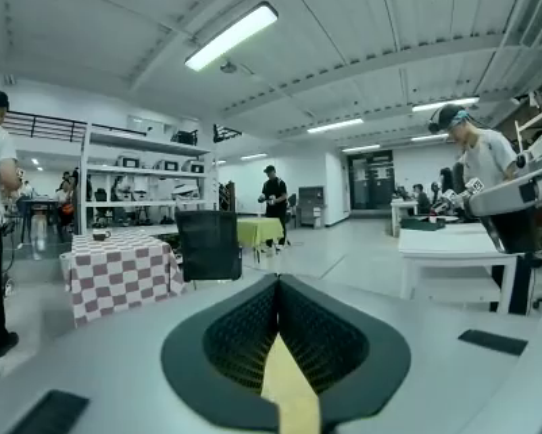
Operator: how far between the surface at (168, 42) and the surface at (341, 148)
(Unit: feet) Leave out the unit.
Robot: 16.7
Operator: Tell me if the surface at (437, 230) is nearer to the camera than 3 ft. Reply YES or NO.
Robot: NO
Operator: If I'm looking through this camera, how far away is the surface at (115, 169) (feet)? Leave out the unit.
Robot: 7.2
